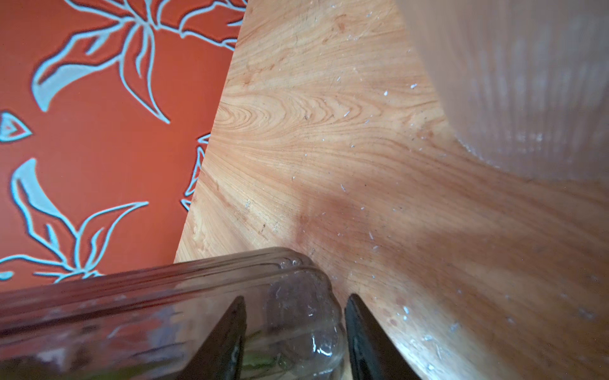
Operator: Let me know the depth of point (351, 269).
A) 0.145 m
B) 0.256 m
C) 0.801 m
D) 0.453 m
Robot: A
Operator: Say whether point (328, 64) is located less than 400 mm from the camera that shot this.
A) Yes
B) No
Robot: A
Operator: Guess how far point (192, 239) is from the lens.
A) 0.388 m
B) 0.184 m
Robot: A
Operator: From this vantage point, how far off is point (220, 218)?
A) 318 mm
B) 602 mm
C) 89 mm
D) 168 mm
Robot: A
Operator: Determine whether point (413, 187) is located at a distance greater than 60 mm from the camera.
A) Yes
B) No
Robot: A
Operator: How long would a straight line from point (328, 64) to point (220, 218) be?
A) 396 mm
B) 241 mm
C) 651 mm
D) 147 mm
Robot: B
